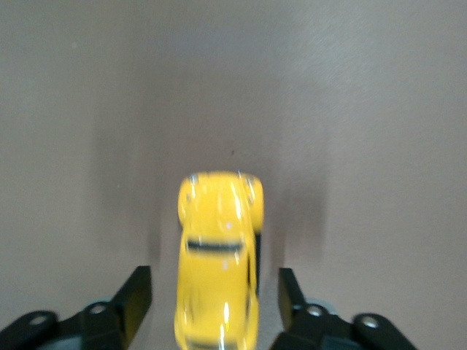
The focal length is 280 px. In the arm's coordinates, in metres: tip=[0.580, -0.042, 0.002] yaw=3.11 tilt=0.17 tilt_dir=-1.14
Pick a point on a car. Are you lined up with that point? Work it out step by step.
Car: at (218, 254)
Where the gripper would land: (216, 278)
Gap right in the picture ≈ 0.005 m
Gap up in the picture ≈ 0.022 m
Picture right, in the arm's axes = (cos(yaw), sin(yaw)) = (cos(3.11), sin(3.11)) = (-1.000, 0.032)
Picture up, in the arm's axes = (-sin(yaw), cos(yaw)) = (-0.032, -1.000)
Move = gap right × picture right + gap up × picture up = 0.005 × (-1.000, 0.032) + 0.022 × (-0.032, -1.000) = (-0.006, -0.022) m
New position = tip + move = (0.580, -0.042) + (-0.006, -0.022) = (0.574, -0.064) m
Length of the move = √((-0.006)² + (-0.022)²) = 0.023 m
Lined up (within 0.02 m)? 0.023 ≥ 0.02, so no
